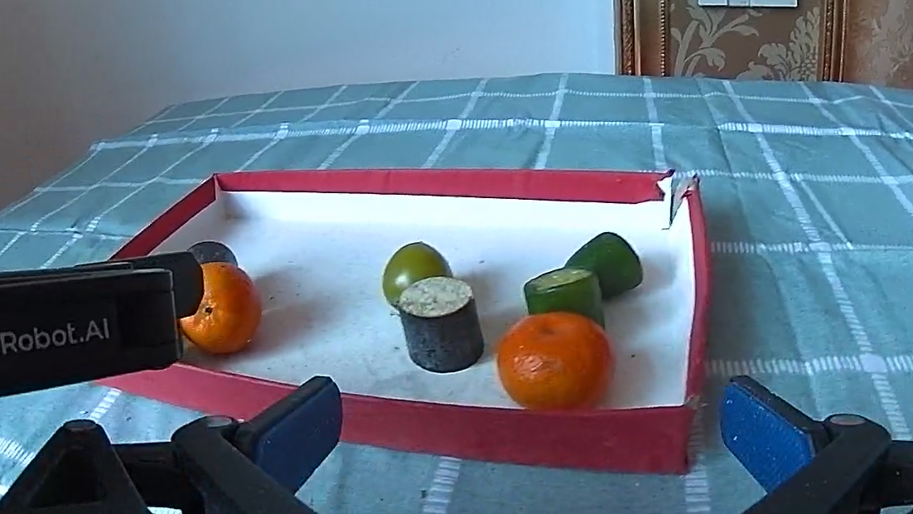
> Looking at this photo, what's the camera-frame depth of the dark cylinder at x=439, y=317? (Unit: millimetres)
I'd say 248mm.
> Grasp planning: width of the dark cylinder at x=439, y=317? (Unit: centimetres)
Probably around 3.1cm.
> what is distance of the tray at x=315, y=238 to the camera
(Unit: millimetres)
371mm or so.
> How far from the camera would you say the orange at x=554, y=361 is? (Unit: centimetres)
Approximately 22.4cm.
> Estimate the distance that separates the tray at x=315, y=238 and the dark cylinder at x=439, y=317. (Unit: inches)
Around 6.3in, point to point.
